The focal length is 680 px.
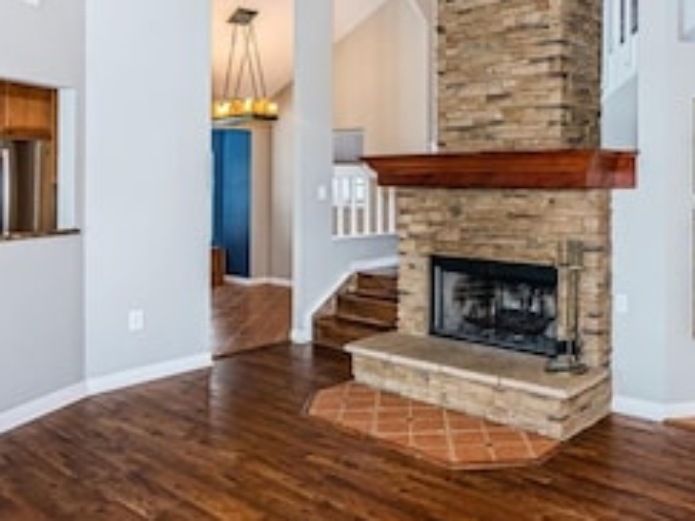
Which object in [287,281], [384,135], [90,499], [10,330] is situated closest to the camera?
[90,499]

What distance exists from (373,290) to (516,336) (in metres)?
1.88

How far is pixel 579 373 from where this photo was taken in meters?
4.02

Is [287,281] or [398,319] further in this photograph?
[287,281]

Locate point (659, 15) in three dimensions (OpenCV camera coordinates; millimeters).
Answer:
(1864, -1453, 3621)

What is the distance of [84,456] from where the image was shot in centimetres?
413

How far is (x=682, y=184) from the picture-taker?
3764 mm

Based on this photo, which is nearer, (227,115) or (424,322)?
(424,322)

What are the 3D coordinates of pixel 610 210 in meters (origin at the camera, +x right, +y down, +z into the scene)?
(1.66, -0.31, 4.03)

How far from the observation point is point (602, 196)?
158 inches

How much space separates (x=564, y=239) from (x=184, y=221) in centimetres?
283

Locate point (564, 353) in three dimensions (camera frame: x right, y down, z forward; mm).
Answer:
(1370, 554, 4170)

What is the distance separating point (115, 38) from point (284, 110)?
4352 mm

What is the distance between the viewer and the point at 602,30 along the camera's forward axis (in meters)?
4.38

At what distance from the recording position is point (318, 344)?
6158 millimetres

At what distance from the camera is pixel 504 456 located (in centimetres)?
364

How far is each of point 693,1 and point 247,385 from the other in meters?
3.93

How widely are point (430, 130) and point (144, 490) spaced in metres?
4.98

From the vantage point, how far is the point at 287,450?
3.98 m

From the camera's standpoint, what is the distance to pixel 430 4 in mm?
7057

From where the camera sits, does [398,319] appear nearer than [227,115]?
Yes

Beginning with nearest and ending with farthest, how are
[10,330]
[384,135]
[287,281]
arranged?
[10,330], [384,135], [287,281]

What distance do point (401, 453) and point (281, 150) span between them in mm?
6105
